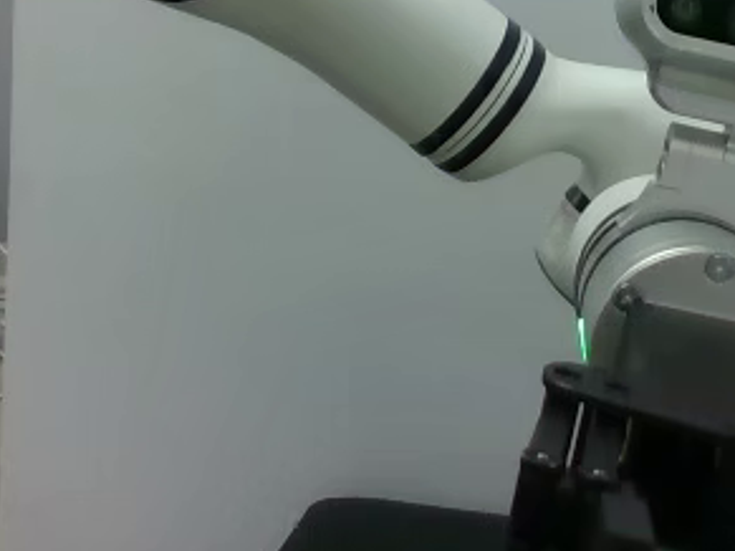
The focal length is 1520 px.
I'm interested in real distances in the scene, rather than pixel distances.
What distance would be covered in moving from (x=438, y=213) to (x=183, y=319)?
148 mm

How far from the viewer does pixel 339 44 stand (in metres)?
0.457

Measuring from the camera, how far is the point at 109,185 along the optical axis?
80.2cm

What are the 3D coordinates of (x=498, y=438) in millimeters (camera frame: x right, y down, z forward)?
(68, 84, 795)

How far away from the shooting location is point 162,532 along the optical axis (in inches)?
33.34

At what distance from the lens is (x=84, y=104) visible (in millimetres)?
794

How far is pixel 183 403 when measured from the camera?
82.3cm

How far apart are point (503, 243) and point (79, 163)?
224 mm

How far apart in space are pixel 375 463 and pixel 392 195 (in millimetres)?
143

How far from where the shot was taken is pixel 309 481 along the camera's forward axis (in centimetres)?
82.1

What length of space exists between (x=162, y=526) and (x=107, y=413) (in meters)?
0.069

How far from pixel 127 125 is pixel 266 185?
7.8 cm

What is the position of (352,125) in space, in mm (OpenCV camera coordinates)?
(-8, -75, 766)

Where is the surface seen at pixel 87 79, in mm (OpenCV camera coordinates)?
(-143, -100, 790)

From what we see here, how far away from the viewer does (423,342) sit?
791 mm

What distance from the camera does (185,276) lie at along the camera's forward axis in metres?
0.807

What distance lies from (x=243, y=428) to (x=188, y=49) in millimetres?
201

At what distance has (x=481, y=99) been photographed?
18.52 inches
